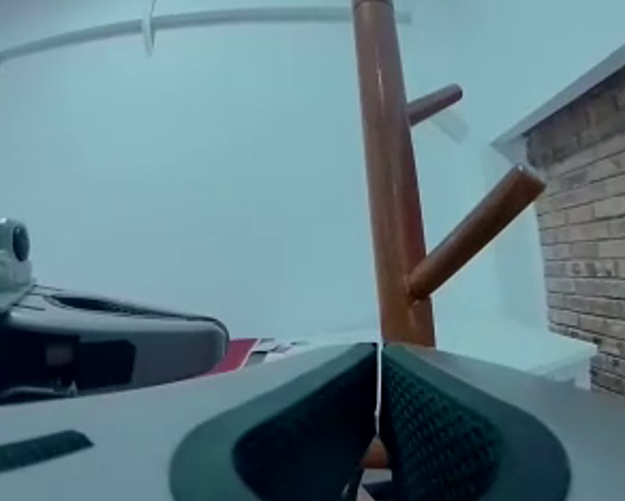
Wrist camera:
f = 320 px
point column 544, row 230 rearward offset from point column 392, row 243:
0.790 m
the rack at pixel column 386, row 148 to point column 146, row 360 dist:
0.169 m
depth reading for point column 593, row 88:
0.617 m
camera range to the rack at pixel column 386, row 148:
0.184 m
measured depth of point column 484, row 176:
1.063 m
